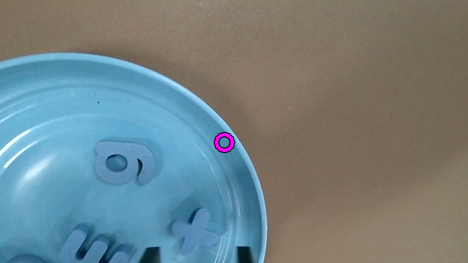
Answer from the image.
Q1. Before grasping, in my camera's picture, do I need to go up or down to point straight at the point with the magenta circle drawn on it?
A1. up

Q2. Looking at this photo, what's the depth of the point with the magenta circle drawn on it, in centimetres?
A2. approx. 16.7 cm

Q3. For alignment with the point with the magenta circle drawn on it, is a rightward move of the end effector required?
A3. yes

